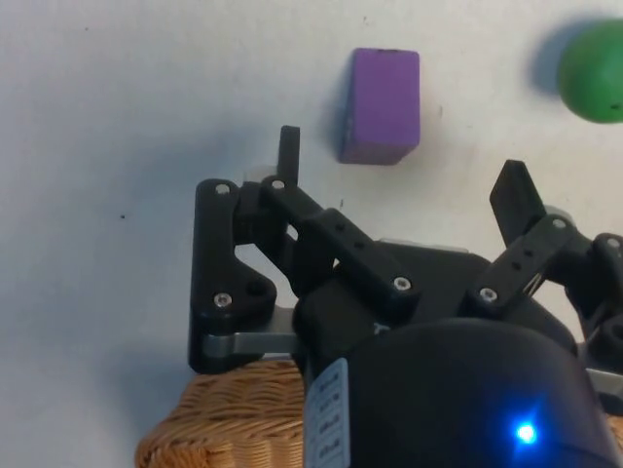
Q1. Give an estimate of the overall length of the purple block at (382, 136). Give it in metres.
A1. about 0.052 meters

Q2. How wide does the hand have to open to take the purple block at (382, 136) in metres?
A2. about 0.029 meters

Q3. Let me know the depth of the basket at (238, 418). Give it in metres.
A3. about 0.330 meters

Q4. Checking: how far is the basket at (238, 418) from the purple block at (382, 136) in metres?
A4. about 0.178 meters

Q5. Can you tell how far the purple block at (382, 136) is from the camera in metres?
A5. about 0.249 meters

